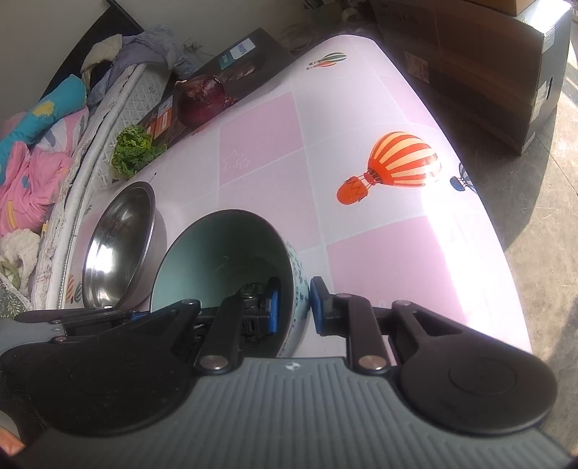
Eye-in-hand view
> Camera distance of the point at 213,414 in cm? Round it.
4
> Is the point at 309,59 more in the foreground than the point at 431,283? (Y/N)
N
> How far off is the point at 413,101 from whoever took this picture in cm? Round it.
25
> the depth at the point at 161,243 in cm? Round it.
26
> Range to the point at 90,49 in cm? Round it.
107
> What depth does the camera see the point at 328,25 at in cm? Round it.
111
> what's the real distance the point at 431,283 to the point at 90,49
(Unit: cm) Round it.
197
